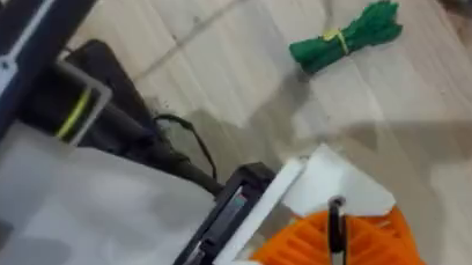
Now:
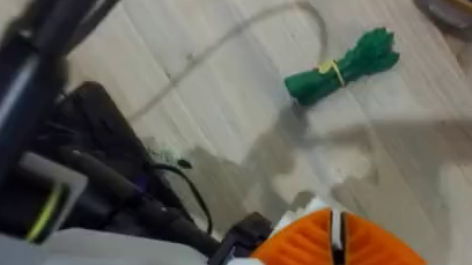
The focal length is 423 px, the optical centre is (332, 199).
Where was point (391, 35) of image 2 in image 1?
[395, 7]
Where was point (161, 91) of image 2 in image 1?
[166, 53]
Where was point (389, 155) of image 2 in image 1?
[388, 124]
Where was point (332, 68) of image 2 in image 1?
[337, 37]
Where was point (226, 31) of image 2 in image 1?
out of view
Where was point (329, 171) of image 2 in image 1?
[329, 137]
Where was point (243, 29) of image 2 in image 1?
out of view
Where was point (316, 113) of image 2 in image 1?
[319, 80]
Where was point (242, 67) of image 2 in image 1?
[248, 32]
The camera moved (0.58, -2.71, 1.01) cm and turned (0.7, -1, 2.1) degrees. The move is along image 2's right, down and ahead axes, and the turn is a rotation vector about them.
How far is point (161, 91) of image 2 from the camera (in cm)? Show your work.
In image 1: (166, 53)
Lens distortion: small
Without the rotation = (166, 53) rotated by (-0.7, 1, -2.1) degrees = (170, 66)
Shift in y = 66 - 91 = -25 px
Pixels from centre = 66 - 199 = -133 px
Depth = (focal length * move down - pixels from centre * move ahead) / shift = (423 * (-2.71) - (-133) * 1.01) / (-25) = (-1146.33 - (-134.33)) / (-25) = -1012 / (-25) = 40.5 cm
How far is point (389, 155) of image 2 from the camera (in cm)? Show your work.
In image 1: (388, 124)
Lens distortion: small
Without the rotation = (388, 124) rotated by (-0.7, 1, -2.1) degrees = (393, 127)
Shift in y = 127 - 155 = -28 px
Pixels from centre = 127 - 199 = -72 px
Depth = (focal length * move down - pixels from centre * move ahead) / shift = (423 * (-2.71) - (-72) * 1.01) / (-28) = (-1146.33 - (-72.72)) / (-28) = -1073.61 / (-28) = 38.3 cm
